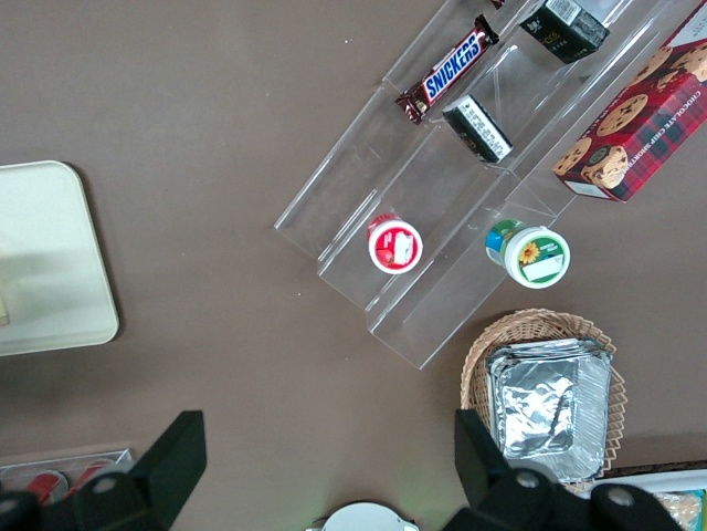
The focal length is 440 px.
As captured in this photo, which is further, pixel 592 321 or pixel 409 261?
pixel 592 321

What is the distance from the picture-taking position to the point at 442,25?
0.542m

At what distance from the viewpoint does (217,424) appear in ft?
2.185

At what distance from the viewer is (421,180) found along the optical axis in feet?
1.934

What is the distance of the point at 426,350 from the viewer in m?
0.553

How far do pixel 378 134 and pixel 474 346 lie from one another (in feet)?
1.040

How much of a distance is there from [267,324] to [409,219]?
25.1cm

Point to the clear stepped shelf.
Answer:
(442,210)

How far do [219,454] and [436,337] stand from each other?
1.289 feet

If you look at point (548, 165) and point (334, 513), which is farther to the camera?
point (334, 513)

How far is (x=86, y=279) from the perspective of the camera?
0.601 m

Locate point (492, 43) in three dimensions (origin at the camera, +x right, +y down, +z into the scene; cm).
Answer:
(13.8, -22.9, 46.1)

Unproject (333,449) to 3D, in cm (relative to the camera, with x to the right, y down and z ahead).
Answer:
(-4.3, 29.3, 68.6)

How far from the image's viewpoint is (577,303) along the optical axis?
64.1cm

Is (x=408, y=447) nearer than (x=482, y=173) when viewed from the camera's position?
No

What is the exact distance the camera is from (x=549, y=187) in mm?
549

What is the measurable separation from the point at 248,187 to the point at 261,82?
13.2 cm

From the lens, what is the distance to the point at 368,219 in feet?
1.919
